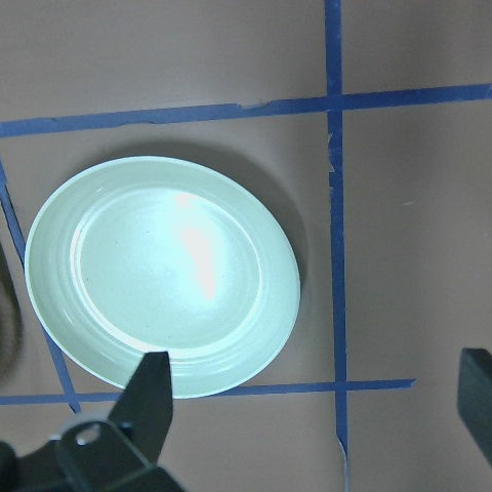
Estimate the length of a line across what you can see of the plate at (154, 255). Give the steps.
Actual size ≈ 19.4 cm
Edge pixels: (26, 251), (298, 300)
Size in the image = sqrt((298 - 26)^2 + (300 - 251)^2) = 276 px
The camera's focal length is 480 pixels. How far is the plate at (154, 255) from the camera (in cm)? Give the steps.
Depth = focal length * actual size / size in the image = 480 * 19.4 / 276 = 33.7 cm
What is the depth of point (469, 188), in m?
0.33
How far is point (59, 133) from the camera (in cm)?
32.2
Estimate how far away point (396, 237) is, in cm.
34.8
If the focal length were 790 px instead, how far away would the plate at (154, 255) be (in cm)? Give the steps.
Depth = focal length * actual size / size in the image = 790 * 19.4 / 276 = 55.5 cm
